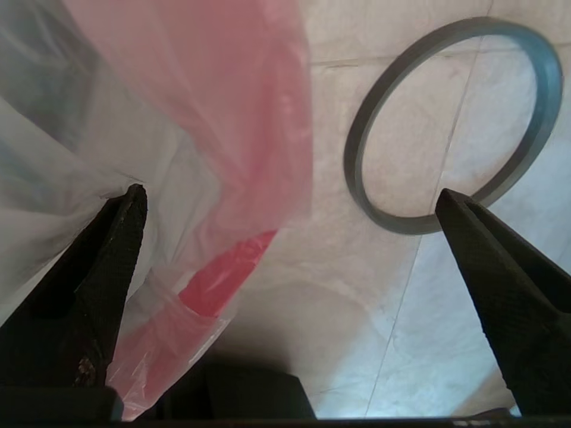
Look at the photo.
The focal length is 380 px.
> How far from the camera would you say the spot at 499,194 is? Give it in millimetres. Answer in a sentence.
In this image, the depth of the spot at 499,194 is roughly 546 millimetres.
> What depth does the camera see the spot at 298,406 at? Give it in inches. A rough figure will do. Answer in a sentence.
The range from the camera to the spot at 298,406 is 22 inches.
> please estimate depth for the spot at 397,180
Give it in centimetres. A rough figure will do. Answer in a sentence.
From where the picture was taken, the spot at 397,180 is about 49 centimetres away.
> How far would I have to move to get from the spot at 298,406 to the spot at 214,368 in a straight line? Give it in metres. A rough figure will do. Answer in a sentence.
Going straight from the spot at 298,406 to the spot at 214,368 covers 0.13 metres.
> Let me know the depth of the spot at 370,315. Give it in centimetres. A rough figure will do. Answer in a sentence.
In this image, the depth of the spot at 370,315 is roughly 65 centimetres.
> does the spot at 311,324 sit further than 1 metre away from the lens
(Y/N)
N
